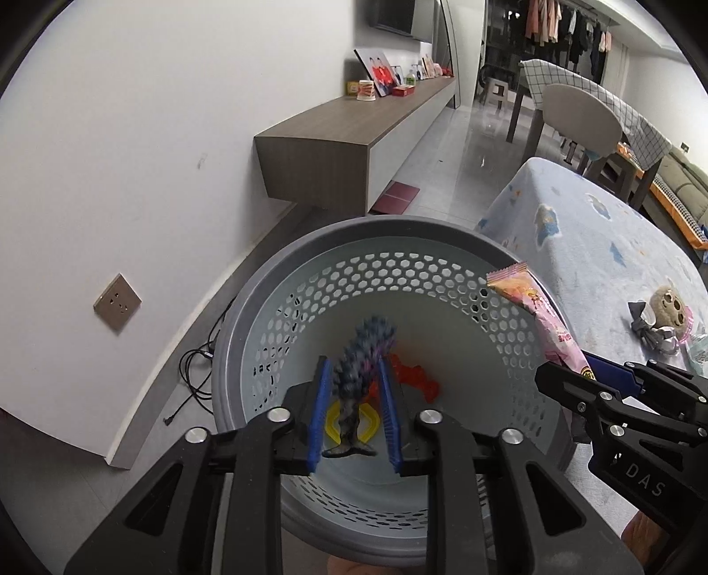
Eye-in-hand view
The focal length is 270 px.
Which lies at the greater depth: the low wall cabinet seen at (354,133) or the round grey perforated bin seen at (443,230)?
The low wall cabinet lies farther out.
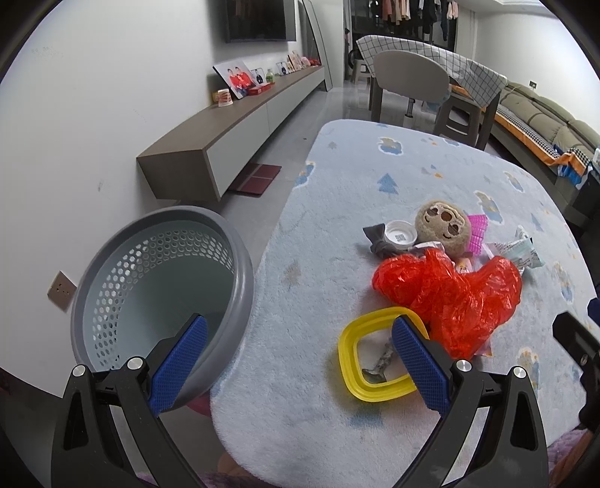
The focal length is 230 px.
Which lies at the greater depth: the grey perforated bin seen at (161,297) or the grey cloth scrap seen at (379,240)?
The grey perforated bin lies farther out.
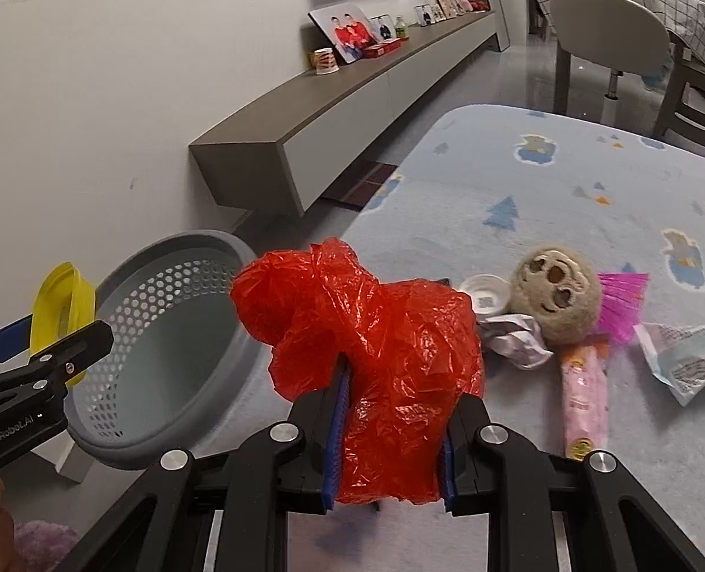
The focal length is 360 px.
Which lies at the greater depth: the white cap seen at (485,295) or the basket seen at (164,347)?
The basket lies farther out.
